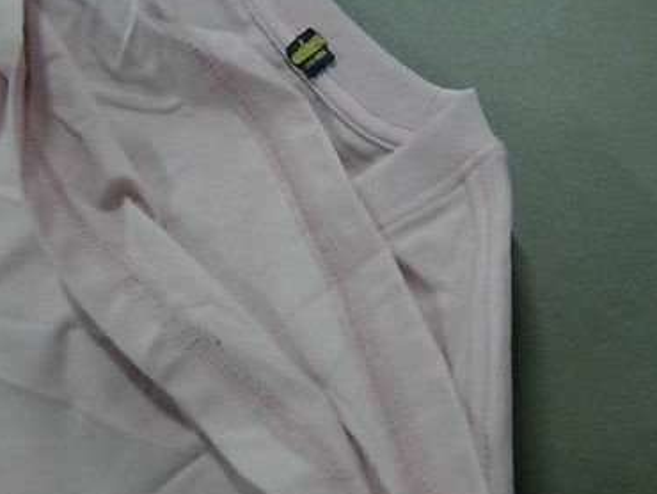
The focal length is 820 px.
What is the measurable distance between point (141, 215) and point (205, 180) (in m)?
0.02

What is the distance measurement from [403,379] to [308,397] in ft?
0.09

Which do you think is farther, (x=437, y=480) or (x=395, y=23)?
(x=395, y=23)

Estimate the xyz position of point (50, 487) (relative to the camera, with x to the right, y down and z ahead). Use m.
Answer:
(-0.084, 0.073, 0.252)

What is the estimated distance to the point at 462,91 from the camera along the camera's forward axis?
0.837 feet

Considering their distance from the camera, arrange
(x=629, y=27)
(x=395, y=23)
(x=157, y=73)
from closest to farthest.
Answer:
(x=629, y=27) < (x=395, y=23) < (x=157, y=73)

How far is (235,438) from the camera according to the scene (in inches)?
9.23

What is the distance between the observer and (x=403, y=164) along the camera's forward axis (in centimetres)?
25.3

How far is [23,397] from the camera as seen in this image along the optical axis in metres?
0.27

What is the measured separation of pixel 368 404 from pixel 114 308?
0.09 meters

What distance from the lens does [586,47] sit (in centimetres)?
25.0

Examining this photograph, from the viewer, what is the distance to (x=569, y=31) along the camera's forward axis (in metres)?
0.25

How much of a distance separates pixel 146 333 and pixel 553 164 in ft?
0.43

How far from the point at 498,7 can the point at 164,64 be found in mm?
115

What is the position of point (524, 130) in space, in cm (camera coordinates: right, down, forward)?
(5.9, -3.5, 24.6)

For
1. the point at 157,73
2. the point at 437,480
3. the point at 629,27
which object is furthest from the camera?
the point at 157,73

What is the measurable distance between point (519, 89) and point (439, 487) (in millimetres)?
122

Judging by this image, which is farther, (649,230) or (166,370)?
(166,370)

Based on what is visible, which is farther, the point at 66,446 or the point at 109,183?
the point at 109,183

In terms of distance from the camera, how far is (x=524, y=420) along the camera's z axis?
22.1 centimetres

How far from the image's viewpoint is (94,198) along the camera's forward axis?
0.28 meters

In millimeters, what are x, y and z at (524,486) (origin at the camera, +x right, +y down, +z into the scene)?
(53, 65, 216)

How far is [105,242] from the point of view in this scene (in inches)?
10.63
